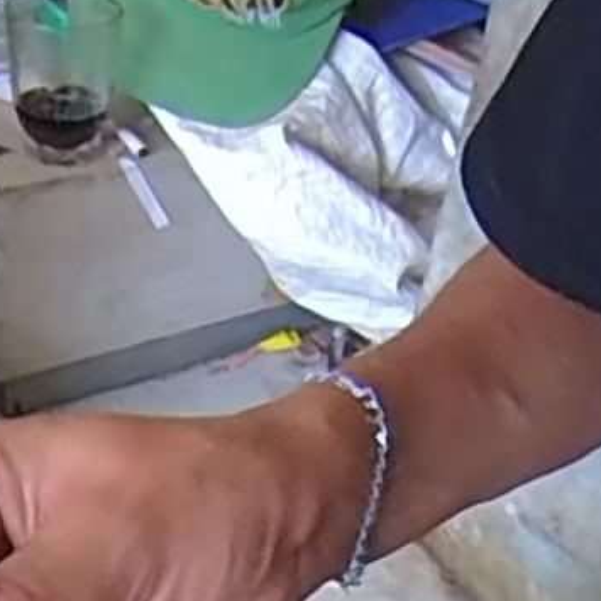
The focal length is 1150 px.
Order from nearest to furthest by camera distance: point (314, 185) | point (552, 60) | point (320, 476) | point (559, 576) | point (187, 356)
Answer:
point (320, 476) → point (552, 60) → point (559, 576) → point (314, 185) → point (187, 356)

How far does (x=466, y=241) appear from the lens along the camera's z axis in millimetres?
685

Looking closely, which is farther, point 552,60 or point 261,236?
point 261,236

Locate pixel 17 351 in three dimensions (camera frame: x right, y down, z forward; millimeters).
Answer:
(-194, 35, 781)

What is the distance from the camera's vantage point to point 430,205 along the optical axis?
0.85 m

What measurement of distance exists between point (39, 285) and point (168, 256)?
9.7cm

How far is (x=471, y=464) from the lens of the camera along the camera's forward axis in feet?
1.24

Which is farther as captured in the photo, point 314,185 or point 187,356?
point 187,356

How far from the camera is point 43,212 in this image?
0.72 meters

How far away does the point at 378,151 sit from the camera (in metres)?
0.81

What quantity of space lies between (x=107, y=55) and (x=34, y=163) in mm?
86

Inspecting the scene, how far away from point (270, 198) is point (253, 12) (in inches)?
4.71

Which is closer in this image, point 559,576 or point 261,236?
point 559,576

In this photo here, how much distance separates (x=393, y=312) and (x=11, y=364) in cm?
26.4

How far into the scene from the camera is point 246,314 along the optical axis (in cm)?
88.1

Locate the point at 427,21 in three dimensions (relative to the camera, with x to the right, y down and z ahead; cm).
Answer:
(8.7, -19.2, 80.0)

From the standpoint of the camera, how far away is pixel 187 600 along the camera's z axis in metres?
0.26

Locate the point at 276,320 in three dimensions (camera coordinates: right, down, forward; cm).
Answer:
(-1.9, 1.6, 91.6)

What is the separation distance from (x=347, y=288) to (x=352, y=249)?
3.2 centimetres

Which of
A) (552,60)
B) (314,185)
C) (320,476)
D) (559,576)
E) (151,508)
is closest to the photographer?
(151,508)

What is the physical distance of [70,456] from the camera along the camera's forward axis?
26.4 centimetres

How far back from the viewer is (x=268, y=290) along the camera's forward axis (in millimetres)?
875

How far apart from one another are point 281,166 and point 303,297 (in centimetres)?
10.3
